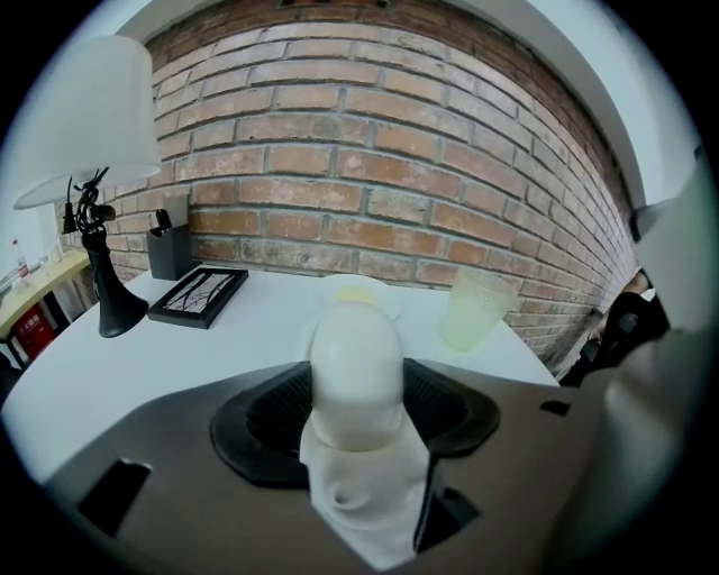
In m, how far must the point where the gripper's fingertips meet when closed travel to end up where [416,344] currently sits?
0.119

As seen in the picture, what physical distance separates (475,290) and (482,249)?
0.761 feet

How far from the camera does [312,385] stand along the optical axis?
0.087m

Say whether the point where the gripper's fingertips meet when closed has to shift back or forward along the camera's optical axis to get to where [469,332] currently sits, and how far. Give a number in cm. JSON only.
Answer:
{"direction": "forward", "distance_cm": 7.5}

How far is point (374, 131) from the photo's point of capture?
22.2 centimetres

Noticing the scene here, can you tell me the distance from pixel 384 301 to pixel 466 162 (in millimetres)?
304

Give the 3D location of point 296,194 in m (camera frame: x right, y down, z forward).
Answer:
(-0.109, -0.157, 0.263)

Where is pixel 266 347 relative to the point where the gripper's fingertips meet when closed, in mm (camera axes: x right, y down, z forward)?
(-110, 16, 58)

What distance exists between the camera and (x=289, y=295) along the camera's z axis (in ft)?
0.856

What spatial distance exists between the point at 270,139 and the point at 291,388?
350 mm

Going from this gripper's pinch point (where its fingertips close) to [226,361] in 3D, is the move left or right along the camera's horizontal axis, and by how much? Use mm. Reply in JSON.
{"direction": "left", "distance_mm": 145}

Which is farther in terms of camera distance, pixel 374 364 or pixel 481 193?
pixel 481 193

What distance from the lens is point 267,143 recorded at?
0.217 metres

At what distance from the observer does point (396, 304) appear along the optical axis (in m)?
0.280

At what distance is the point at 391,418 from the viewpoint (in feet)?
0.275

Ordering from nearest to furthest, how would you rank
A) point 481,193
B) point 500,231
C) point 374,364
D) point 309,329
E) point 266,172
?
point 374,364, point 309,329, point 266,172, point 481,193, point 500,231

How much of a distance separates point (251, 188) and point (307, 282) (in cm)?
20.4

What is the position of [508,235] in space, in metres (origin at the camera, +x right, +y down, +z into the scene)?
(0.346, -0.115, 0.308)

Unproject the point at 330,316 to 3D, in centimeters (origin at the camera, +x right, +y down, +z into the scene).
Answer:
(-1.7, 1.9, 9.9)

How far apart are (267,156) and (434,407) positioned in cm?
37.2

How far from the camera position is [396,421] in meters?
0.085

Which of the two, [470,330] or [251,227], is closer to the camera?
[470,330]

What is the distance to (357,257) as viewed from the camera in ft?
1.055

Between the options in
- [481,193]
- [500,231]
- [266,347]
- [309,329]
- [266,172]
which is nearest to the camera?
[266,347]

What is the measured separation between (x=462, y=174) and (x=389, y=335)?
0.333m

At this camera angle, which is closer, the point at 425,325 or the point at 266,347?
the point at 266,347

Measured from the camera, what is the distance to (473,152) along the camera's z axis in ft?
0.763
